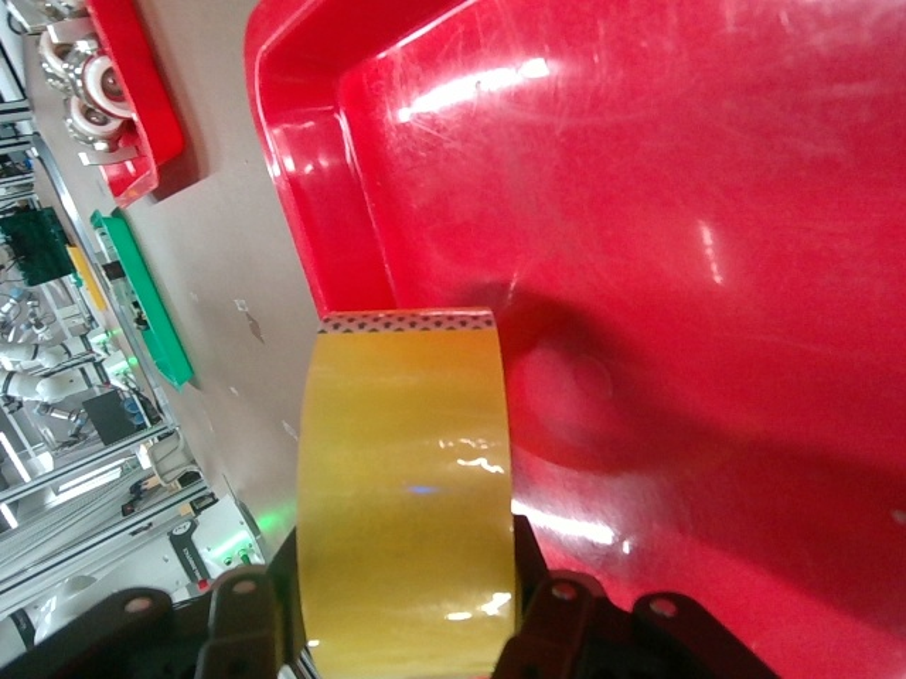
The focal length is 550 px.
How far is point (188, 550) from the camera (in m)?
1.104
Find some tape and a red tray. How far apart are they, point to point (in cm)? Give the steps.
Tape: pixel (406, 566), depth ≈ 11.7 cm
Red tray: pixel (661, 183), depth ≈ 12.8 cm
Gap across the image ≈ 10.4 cm
Depth gap = 12.8 - 11.7 = 1.1 cm
Distance = sqrt(gap across the image^2 + depth gap^2) = sqrt(10.4^2 + 1.1^2) = 10.5 cm
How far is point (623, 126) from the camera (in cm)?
13.0
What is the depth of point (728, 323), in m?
0.129
